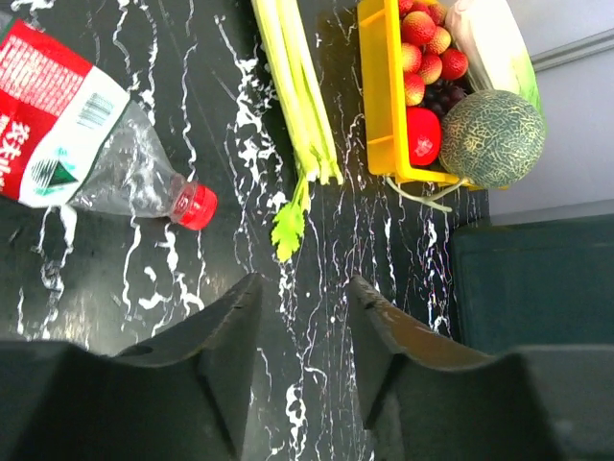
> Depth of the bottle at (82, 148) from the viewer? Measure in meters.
0.201 meters
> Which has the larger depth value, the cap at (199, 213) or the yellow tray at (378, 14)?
the yellow tray
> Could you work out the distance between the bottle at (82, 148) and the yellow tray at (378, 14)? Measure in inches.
15.0 inches
